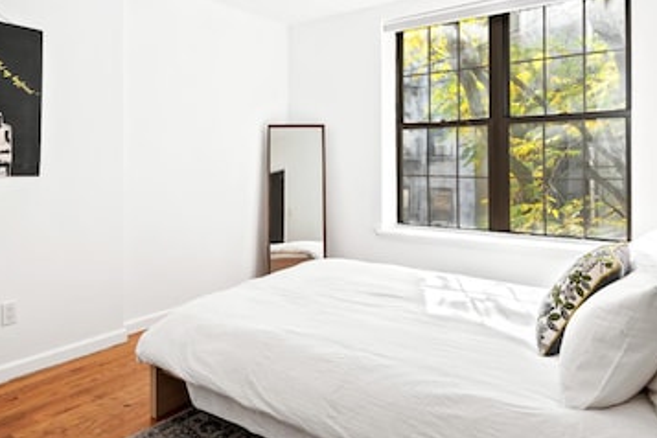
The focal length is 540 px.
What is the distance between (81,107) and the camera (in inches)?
116

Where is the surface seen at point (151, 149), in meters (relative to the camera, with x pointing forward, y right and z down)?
(3.47, -1.20, -0.47)

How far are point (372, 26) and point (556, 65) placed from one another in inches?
52.3

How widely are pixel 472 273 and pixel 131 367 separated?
90.9 inches

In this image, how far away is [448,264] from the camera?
3971 mm

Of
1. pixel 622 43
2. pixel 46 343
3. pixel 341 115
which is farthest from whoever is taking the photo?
pixel 341 115

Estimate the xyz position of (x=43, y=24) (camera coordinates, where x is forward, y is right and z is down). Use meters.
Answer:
(2.70, -1.58, -1.07)

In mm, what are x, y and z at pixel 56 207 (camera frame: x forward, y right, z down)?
(2865, -1548, -67)

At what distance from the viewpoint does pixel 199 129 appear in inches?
150

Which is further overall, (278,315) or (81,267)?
(81,267)

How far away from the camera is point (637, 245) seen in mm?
2570

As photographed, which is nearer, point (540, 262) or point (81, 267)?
point (81, 267)

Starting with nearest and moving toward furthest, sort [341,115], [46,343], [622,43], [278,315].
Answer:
[278,315] → [46,343] → [622,43] → [341,115]

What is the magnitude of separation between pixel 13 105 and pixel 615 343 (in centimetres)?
274

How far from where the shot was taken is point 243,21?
163 inches

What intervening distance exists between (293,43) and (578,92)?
2.24 m

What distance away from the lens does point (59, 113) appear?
2833mm

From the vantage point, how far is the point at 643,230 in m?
3.32

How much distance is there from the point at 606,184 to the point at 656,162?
0.39m

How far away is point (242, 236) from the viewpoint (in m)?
4.28

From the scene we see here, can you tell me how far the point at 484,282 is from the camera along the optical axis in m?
3.01

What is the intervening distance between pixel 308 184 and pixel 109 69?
1882mm

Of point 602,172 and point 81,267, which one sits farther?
point 602,172
